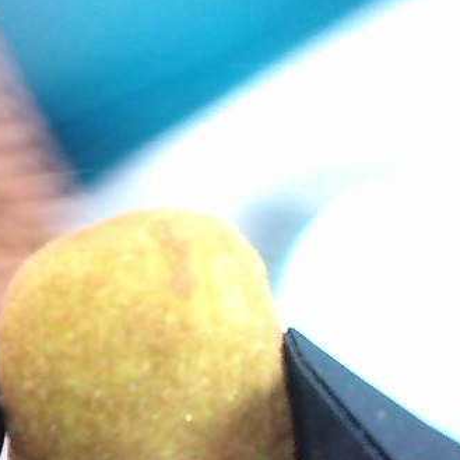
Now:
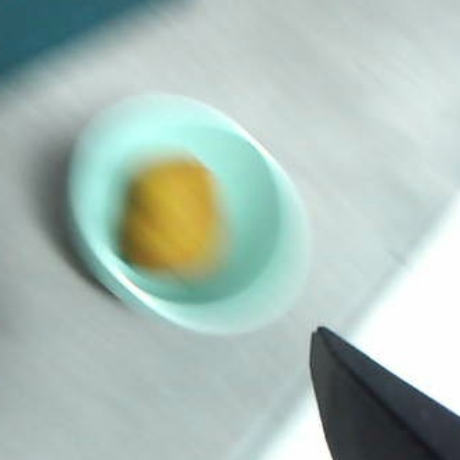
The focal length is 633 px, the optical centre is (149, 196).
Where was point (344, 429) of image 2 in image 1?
on the gripper
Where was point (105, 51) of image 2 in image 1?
[313, 52]
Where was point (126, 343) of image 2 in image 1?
hidden
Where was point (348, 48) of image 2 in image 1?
out of view
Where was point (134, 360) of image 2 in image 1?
out of view
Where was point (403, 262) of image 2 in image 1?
out of view
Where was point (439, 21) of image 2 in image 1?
out of view
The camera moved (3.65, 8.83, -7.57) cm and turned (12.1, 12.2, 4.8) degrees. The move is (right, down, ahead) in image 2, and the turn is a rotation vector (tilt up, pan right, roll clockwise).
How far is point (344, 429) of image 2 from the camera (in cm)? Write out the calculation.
Match in image 1: it moves with the camera, so can't triangulate
Depth by eye ≈ 10.4 cm
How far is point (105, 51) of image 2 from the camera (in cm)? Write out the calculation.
Match in image 1: (313, 52)
Lens distortion: small
Corrected for the turn = (313, 52) rotated by (-12.1, -12.2, -4.8) degrees = (166, 184)
Disparity in y = 184 - 51 = 133 px
Pixels from centre = 184 - 196 = -12 px
Depth = (focal length × move down - pixels from centre × move ahead) / disparity = (633 × 8.83 - (-12) × (-7.57)) / 133 = (5589.39 - 90.84) / 133 = 5498.55 / 133 = 41.3 cm
